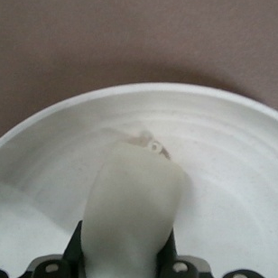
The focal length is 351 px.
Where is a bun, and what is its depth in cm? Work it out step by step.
Pixel: (130, 210)
Endpoints: (85, 206), (168, 234)
Size in the image = sqrt((168 - 85)^2 + (234 - 206)^2) = 88 px
True size ≈ 3.3 cm
Depth = focal length * true size / size in the image = 351 * 3.3 / 88 = 13.2 cm
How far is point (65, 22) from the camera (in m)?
0.151
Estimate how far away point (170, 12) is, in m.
0.150
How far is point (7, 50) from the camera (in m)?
0.154
